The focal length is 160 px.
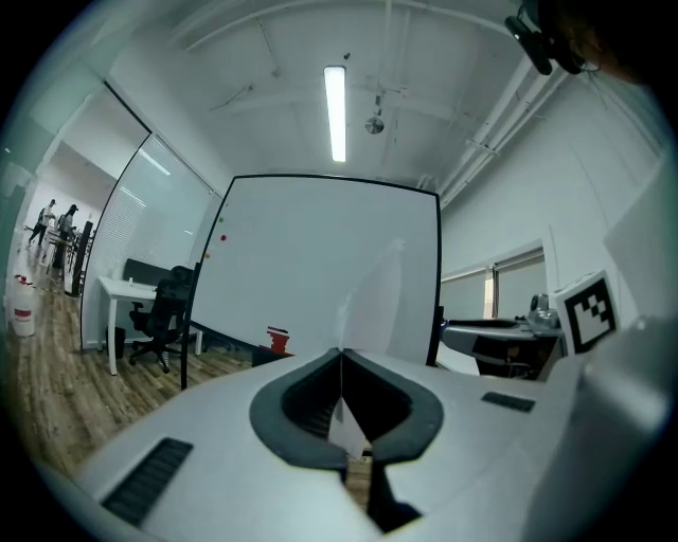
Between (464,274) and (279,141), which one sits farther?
(279,141)

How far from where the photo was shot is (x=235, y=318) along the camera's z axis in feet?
2.152

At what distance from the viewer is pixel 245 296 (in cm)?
67.1

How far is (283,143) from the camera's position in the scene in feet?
7.582

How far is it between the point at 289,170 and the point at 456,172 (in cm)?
301.8

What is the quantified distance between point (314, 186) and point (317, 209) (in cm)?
13.9

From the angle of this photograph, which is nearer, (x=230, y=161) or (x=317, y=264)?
(x=317, y=264)

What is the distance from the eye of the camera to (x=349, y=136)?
2091mm

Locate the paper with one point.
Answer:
(376,302)

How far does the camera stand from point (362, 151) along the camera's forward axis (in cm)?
234.9

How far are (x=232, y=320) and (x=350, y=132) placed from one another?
284.0 cm

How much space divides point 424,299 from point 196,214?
2897 mm

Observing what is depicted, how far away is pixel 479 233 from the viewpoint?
169.1 centimetres

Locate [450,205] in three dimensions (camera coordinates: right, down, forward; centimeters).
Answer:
(194.4, -112.8, 233.1)

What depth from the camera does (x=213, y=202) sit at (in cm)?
205.6

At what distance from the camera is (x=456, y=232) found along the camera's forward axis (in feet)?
7.174

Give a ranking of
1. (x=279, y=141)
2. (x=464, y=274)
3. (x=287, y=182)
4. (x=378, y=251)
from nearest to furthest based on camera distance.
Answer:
(x=378, y=251)
(x=287, y=182)
(x=464, y=274)
(x=279, y=141)

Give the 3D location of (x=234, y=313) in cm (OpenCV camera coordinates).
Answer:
(-48.7, 20.3, 66.0)
